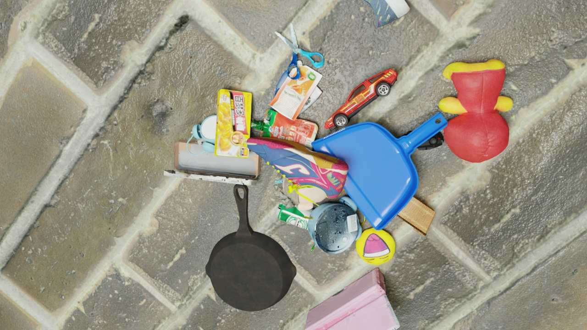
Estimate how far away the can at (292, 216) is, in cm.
102.1
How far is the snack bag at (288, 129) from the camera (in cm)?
97.3
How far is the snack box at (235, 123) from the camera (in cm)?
96.1
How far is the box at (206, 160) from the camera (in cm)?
101.3
